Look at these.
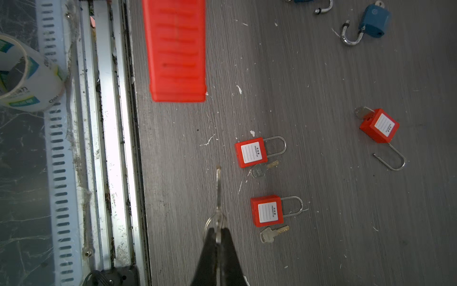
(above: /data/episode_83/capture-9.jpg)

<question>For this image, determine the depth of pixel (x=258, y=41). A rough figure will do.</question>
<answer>29 cm.</answer>
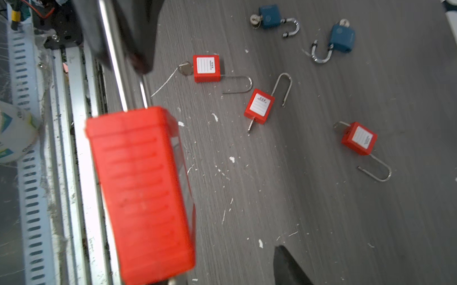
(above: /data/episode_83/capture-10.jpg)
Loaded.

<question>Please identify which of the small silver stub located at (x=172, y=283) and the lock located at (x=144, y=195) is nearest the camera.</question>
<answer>The lock.</answer>
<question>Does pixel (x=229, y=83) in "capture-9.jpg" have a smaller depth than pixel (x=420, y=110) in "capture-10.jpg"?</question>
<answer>Yes.</answer>
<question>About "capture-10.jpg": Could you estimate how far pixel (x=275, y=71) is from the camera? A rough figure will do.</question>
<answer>36 cm.</answer>
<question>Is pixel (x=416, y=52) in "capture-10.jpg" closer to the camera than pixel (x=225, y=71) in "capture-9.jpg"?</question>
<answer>No.</answer>
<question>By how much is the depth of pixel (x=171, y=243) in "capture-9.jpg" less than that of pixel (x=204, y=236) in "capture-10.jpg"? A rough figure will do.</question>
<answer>4 cm.</answer>
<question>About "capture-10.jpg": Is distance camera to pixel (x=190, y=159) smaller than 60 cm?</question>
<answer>Yes.</answer>
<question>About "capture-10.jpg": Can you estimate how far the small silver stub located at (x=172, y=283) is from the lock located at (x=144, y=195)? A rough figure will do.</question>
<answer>4 cm.</answer>
